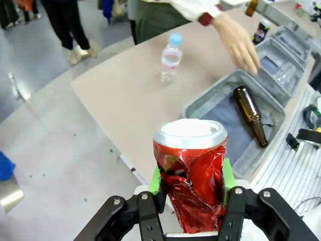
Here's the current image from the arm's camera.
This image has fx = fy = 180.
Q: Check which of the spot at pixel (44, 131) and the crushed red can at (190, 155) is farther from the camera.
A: The spot at pixel (44, 131)
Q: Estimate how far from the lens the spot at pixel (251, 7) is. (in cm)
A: 84.3 centimeters
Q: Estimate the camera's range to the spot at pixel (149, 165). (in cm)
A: 44.3 centimeters
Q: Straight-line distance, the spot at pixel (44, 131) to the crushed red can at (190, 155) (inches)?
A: 65.9 inches
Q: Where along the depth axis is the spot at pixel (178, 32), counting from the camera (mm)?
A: 708 millimeters
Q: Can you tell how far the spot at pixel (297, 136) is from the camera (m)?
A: 0.612 meters
